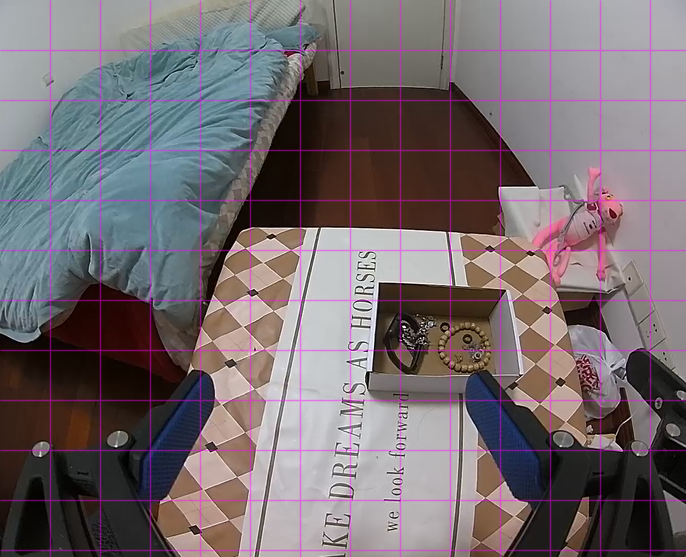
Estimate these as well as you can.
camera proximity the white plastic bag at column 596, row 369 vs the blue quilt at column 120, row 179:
blue quilt
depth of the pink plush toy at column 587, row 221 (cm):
73.6
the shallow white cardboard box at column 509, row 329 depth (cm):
35.0
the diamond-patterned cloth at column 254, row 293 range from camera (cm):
47.7
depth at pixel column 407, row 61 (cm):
192.0
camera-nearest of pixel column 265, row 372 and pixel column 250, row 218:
pixel column 265, row 372
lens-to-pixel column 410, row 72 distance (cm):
199.7
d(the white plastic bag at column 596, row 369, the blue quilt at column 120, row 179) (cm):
112.8
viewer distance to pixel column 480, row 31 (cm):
131.9
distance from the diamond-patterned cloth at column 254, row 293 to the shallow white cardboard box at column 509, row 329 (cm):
37.1
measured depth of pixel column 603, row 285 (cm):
72.6
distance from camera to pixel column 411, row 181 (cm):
135.5
